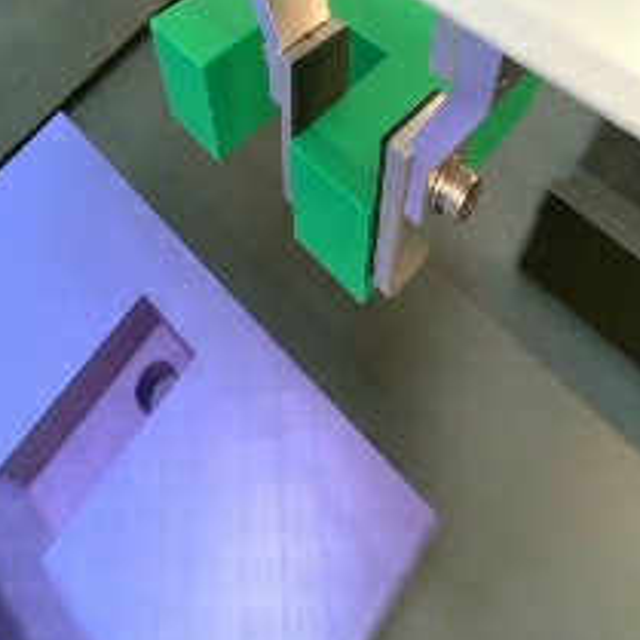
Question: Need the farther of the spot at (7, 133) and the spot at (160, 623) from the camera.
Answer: spot at (7, 133)

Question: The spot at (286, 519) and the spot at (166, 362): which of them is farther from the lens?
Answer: spot at (166, 362)

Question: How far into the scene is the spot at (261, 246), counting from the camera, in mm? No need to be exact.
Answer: 268

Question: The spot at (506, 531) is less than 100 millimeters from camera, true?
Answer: no

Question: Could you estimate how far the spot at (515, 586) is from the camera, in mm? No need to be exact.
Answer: 200

